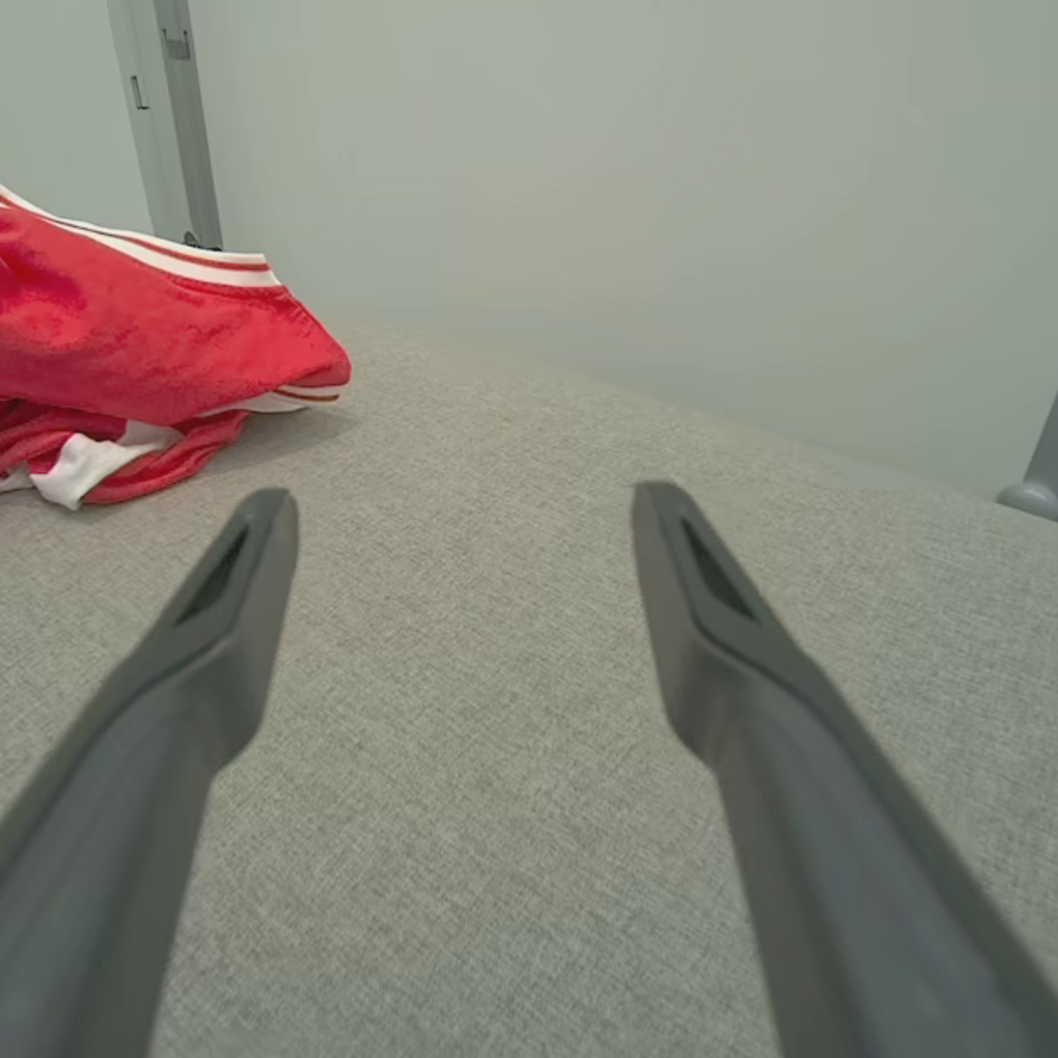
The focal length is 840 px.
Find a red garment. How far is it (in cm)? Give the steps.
Position in the image: (60, 355)
Edge pixels: (46, 215), (105, 501)
Span in the image = sqrt((105 - 46)**2 + (501 - 215)**2) = 292 px
Real span ~ 12.5 cm
Distance from the camera = focal length * real span / span in the image = 840 * 12.5 / 292 = 36.0 cm
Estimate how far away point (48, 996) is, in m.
0.05
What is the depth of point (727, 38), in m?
0.62
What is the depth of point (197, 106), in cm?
105.6
